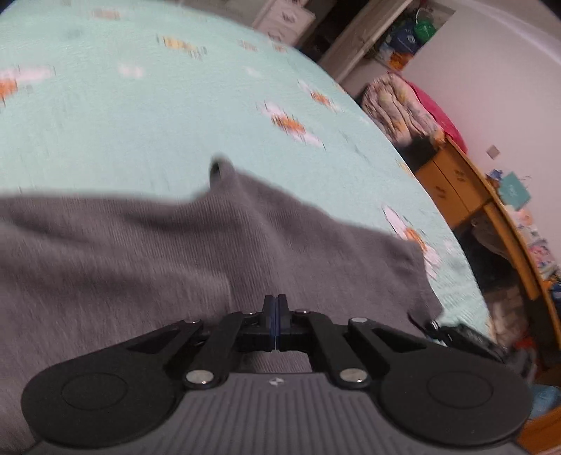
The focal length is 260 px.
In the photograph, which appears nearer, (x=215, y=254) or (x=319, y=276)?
(x=215, y=254)

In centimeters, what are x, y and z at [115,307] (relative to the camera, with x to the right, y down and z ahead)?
(-9.0, 3.9, 12.3)

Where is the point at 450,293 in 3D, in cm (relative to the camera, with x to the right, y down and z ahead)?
(34.7, 11.2, 43.1)

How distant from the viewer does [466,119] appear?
1.460 m

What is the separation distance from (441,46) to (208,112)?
2548mm

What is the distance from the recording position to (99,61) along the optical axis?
276 mm

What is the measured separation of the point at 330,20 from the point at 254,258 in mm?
4893

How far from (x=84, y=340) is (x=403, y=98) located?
1.736 meters

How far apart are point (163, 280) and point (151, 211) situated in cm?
5.5

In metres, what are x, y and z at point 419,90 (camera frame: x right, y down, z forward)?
(0.957, -0.986, 1.357)

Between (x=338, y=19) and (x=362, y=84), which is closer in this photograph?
(x=362, y=84)

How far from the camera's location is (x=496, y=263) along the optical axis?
104.3 cm

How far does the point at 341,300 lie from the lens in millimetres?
224

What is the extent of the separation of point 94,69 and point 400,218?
609 millimetres

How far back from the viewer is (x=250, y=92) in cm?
46.6

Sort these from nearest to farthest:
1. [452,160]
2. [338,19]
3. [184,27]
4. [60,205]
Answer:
[60,205] → [184,27] → [452,160] → [338,19]

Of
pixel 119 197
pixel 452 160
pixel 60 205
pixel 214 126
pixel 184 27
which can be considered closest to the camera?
pixel 60 205

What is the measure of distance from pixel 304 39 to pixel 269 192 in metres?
4.693

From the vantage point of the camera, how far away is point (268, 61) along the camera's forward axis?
0.728m

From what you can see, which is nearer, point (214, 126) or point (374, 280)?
point (374, 280)

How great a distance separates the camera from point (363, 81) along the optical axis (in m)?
2.291

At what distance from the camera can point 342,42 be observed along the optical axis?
93.97 inches

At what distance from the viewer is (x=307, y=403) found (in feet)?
0.171
